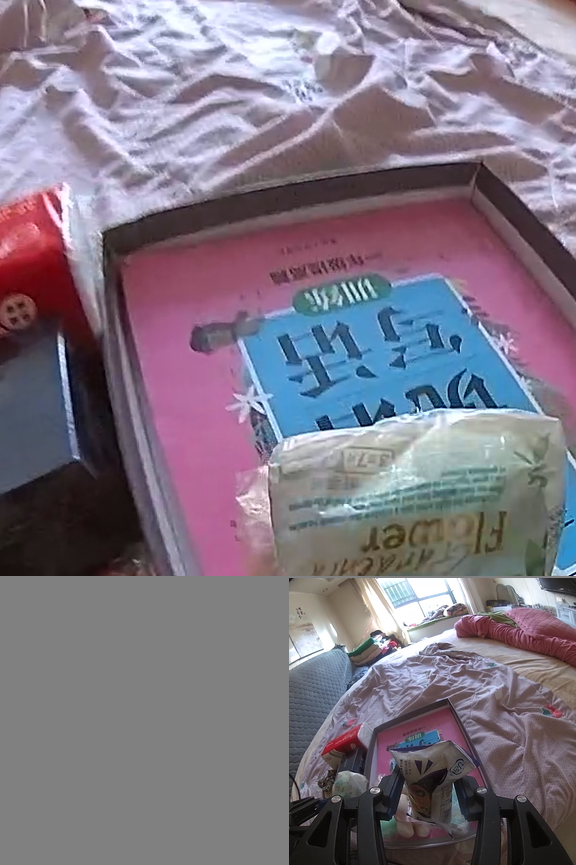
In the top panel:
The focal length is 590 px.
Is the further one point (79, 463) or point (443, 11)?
point (443, 11)

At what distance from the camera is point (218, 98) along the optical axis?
47.4 centimetres

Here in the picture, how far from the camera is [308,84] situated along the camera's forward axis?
1.668 ft

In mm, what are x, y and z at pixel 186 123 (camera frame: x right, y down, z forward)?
(-84, -131, 449)

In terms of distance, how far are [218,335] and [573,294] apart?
0.593ft

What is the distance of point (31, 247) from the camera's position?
0.223 meters

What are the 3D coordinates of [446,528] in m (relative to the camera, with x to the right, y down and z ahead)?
(0.025, 0.039, 0.087)

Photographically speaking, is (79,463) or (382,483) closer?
(382,483)

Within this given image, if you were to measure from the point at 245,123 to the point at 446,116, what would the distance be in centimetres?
15.8

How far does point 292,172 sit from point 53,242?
180mm

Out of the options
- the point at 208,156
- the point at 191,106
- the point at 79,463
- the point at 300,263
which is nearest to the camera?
the point at 79,463

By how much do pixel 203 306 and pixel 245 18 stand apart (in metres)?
0.465

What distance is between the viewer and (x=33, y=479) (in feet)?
0.558

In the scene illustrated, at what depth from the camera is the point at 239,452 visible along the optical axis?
0.234 meters

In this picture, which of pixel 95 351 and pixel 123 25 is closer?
pixel 95 351

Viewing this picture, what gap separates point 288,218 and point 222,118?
15.4 cm

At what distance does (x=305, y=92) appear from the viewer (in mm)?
494

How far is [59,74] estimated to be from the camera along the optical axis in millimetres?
513

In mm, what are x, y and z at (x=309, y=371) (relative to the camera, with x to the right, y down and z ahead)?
(10, 37, 263)

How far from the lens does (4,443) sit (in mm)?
182

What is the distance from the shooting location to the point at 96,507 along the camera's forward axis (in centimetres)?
18.7

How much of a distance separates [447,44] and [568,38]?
8.97 inches

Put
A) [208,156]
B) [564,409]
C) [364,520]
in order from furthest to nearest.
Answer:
[208,156]
[564,409]
[364,520]
